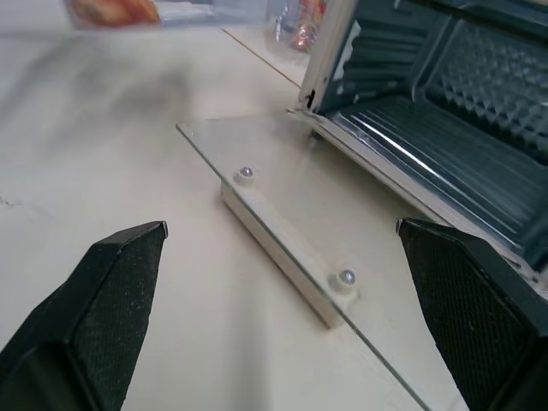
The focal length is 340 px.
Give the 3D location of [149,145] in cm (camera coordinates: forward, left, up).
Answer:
(28.8, 10.3, 5.1)

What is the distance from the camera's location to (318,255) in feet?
0.67

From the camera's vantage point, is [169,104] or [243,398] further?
[169,104]

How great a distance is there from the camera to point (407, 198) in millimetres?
273

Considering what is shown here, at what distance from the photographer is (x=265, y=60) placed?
1.758 ft

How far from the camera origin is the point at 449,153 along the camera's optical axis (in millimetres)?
336

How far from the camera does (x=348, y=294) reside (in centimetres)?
18.8

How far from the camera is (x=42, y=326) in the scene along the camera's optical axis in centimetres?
5.5

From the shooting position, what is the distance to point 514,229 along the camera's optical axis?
0.854 ft

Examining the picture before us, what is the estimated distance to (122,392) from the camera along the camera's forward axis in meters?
0.07

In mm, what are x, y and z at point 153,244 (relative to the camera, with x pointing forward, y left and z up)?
(92, 32, -11)

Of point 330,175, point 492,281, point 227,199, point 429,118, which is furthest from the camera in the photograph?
point 429,118

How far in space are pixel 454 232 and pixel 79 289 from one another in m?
0.08

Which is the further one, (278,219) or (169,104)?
(169,104)

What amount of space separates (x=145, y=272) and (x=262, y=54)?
54.1cm

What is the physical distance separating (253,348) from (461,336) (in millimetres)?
123

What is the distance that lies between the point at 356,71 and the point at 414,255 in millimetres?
298

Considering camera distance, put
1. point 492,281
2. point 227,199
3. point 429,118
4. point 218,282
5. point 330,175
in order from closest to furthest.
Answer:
point 492,281 < point 218,282 < point 227,199 < point 330,175 < point 429,118

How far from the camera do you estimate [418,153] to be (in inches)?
12.61

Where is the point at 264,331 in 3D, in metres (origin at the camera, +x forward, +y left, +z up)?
(0.182, 0.003, -0.069)

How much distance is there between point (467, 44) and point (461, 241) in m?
0.42

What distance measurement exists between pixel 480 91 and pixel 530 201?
16.6 cm
